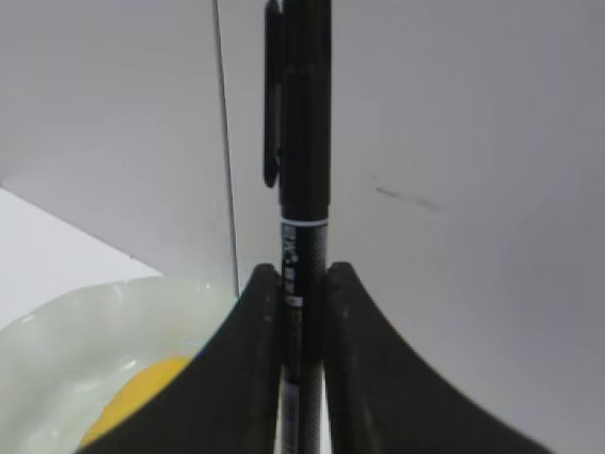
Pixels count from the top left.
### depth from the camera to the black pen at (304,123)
0.097 m

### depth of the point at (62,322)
0.389 m

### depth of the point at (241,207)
0.393 m

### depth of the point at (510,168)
0.258 m

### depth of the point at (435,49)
0.255 m

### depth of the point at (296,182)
0.101 m

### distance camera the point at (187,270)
0.473 m

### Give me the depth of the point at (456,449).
0.059 m

